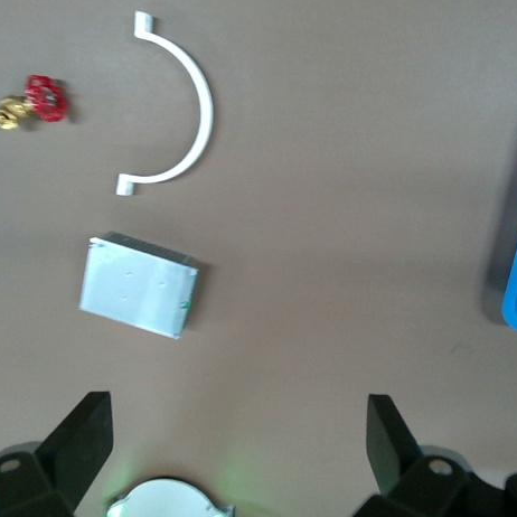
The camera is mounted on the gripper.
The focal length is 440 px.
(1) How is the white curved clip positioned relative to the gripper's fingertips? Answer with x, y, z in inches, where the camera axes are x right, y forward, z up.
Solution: -4.7, 11.3, 12.1
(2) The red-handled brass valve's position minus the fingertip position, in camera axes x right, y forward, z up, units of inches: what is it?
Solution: -9.0, 11.6, 8.9
